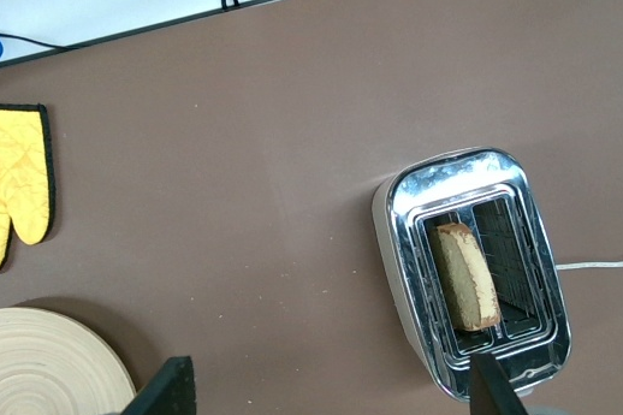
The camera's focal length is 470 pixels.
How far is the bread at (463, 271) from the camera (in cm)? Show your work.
True span ≈ 10.4 cm
Edge pixels: (450, 223), (480, 331)
Span in pixels = sqrt((480 - 450)^2 + (331 - 223)^2) = 112 px
Distance from the camera = focal length * true span / span in pixels = 470 * 10.4 / 112 = 43.6 cm
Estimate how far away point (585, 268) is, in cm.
66.1
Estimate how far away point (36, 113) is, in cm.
60.2
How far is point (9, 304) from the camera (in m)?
0.602
